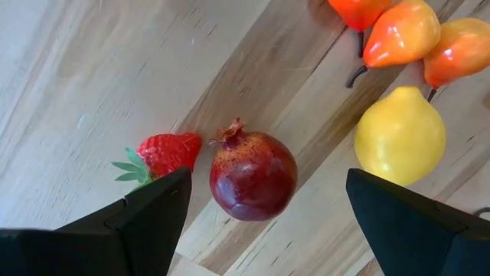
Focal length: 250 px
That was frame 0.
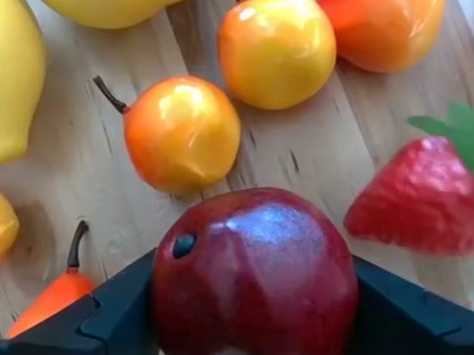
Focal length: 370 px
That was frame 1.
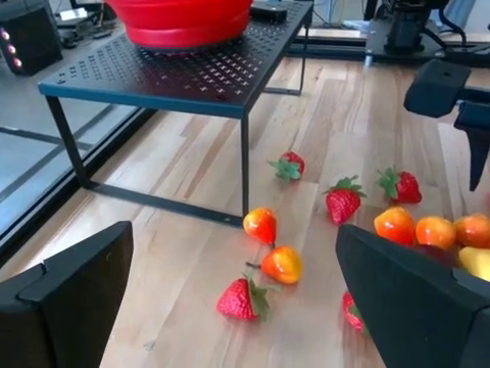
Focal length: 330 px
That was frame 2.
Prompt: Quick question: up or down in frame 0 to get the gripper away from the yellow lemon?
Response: down

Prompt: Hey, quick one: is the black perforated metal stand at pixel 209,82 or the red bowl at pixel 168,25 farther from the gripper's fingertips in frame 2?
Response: red bowl

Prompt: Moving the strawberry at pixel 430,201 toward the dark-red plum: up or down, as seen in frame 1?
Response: down

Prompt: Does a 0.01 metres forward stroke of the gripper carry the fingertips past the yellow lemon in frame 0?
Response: nope

